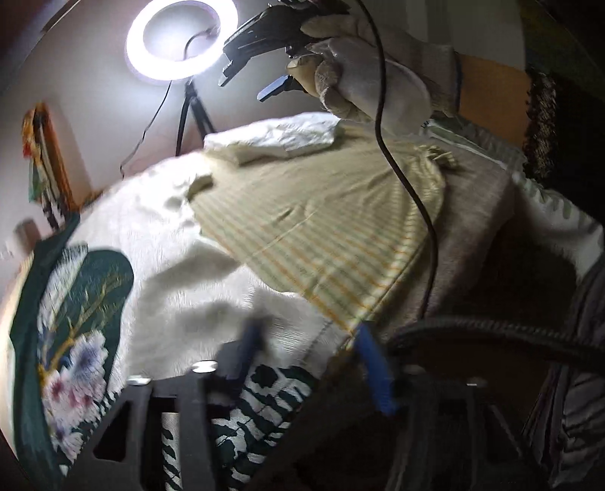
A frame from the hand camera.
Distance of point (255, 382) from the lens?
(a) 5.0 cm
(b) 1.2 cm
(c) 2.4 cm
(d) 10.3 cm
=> d
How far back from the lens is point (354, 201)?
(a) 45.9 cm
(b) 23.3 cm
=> b
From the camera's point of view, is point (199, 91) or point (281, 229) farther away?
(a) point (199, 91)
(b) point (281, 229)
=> a
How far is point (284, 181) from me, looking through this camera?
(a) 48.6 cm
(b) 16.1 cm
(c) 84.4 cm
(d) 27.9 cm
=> d
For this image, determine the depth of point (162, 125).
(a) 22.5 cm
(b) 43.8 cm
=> b
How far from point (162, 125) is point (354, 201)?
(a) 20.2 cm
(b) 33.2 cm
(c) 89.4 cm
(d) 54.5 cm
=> d
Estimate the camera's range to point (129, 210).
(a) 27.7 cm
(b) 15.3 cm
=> a
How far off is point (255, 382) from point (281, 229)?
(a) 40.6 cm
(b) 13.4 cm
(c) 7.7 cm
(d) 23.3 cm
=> b
